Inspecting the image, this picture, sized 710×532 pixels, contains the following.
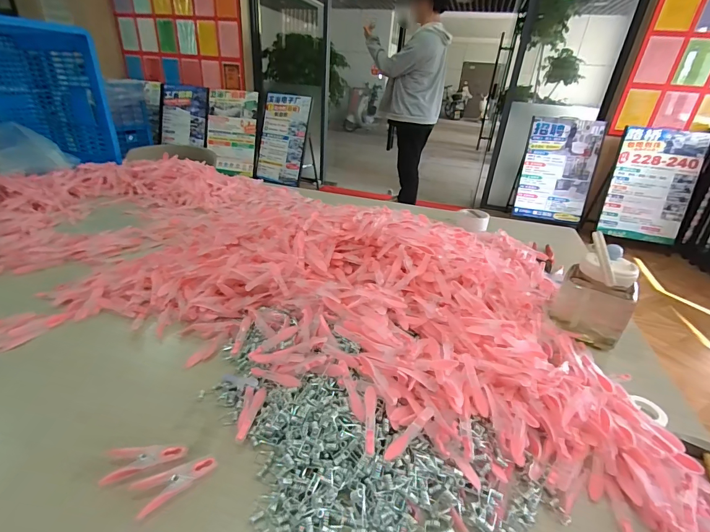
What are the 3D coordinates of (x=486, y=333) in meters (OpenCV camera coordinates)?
(0.189, 0.097, 0.505)

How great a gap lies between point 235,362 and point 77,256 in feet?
1.522

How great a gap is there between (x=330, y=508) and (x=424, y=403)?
153 mm

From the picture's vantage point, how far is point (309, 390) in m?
0.442

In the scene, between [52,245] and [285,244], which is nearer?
[285,244]

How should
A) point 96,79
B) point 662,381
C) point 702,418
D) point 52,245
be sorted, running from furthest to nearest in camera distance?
1. point 702,418
2. point 96,79
3. point 52,245
4. point 662,381

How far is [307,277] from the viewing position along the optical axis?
62.1 centimetres

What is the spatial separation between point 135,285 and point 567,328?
76.5cm

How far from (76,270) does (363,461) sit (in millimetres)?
670

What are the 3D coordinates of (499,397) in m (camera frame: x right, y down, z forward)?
(0.185, 0.168, 0.451)

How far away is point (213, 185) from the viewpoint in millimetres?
1104

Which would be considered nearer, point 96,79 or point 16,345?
point 16,345

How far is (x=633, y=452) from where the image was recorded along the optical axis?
0.394 meters

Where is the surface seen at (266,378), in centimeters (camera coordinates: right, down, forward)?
(-11.7, 14.9, 46.7)

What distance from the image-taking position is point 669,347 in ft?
5.696

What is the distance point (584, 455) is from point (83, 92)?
1591 mm

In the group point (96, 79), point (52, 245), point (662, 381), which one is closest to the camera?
point (662, 381)

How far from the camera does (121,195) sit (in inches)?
41.04

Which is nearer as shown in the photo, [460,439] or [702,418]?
[460,439]

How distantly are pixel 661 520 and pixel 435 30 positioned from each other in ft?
8.599

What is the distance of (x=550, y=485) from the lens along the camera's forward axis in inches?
15.05

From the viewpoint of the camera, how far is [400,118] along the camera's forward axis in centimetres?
248.5

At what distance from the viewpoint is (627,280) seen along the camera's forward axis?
1.882 feet
